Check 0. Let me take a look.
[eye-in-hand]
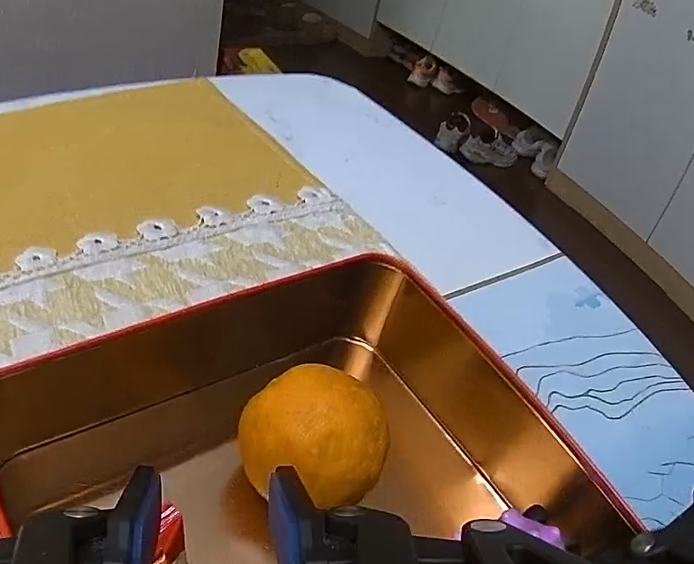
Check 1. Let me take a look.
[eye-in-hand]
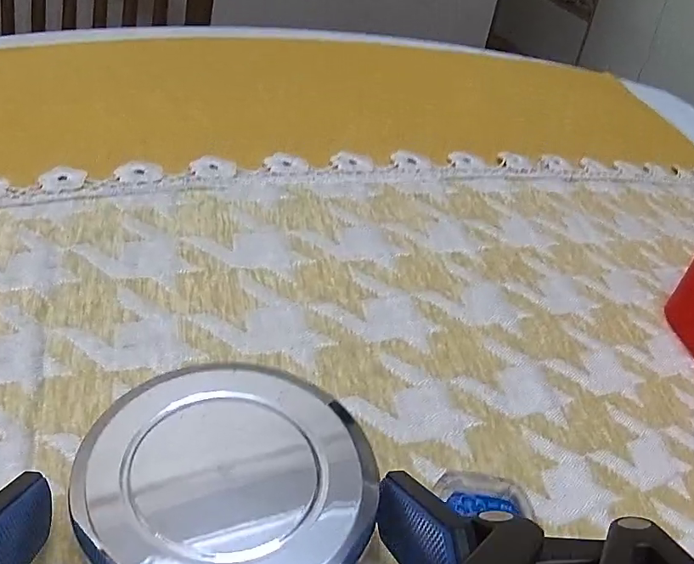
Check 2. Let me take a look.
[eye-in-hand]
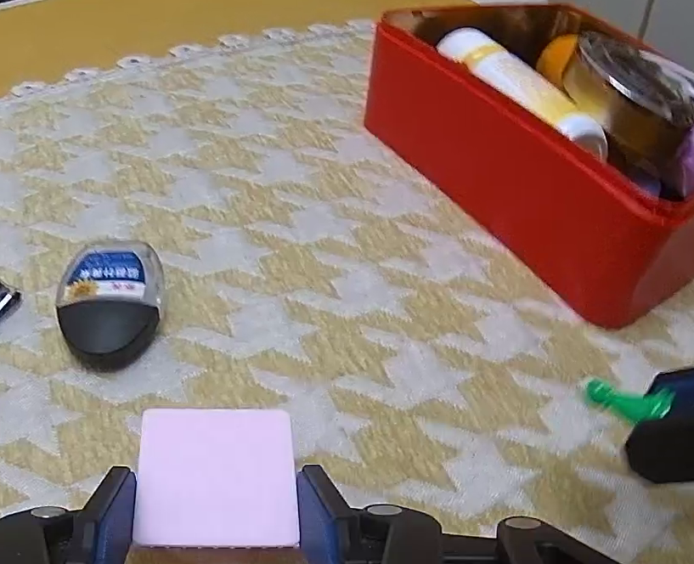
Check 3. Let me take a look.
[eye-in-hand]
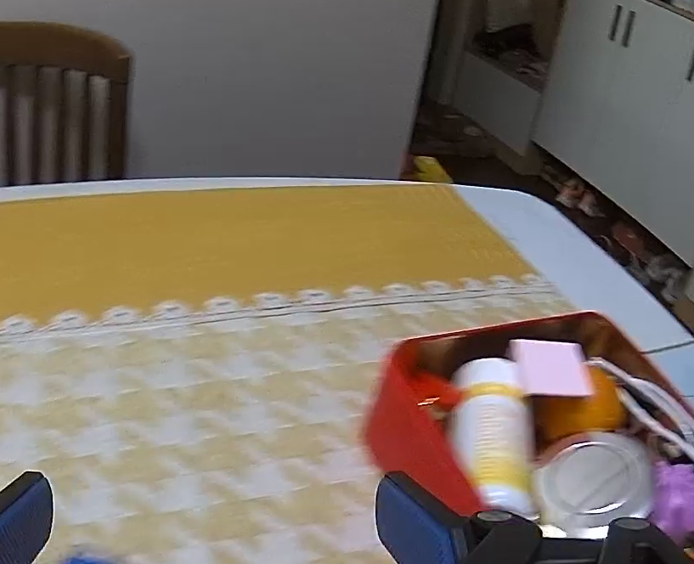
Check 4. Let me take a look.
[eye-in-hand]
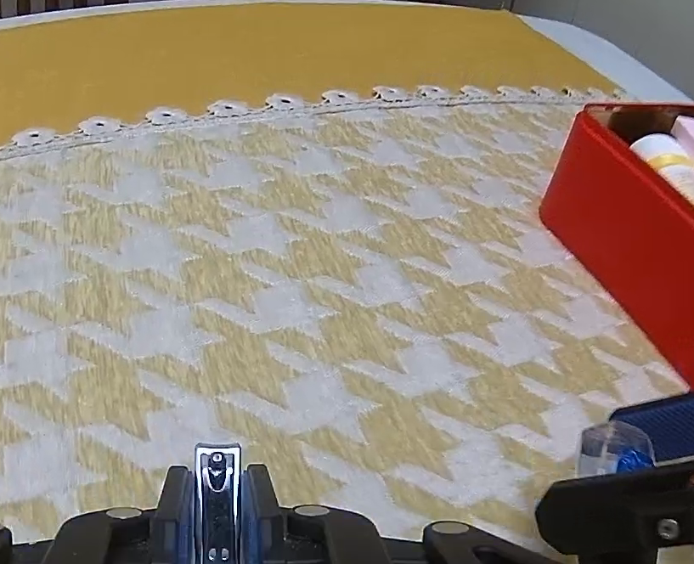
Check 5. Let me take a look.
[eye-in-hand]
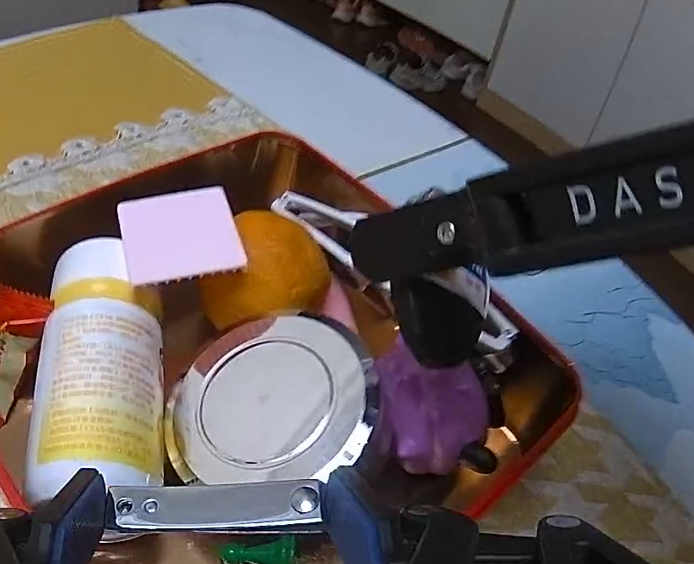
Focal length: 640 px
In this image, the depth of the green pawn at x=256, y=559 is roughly 0.20 m.
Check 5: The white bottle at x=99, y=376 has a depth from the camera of 0.19 m.
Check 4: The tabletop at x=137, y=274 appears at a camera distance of 0.23 m.
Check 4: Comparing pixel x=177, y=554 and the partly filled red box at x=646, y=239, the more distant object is the partly filled red box at x=646, y=239.
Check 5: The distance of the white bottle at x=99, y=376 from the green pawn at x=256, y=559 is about 0.08 m.
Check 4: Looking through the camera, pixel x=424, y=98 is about 0.39 m away.
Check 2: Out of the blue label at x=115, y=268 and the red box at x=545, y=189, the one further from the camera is the red box.
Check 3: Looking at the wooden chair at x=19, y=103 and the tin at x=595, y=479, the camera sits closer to the tin.
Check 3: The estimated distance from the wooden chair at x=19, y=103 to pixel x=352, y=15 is 0.69 m.
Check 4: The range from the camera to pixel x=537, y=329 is 0.26 m.
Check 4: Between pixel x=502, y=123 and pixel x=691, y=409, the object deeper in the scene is pixel x=502, y=123.
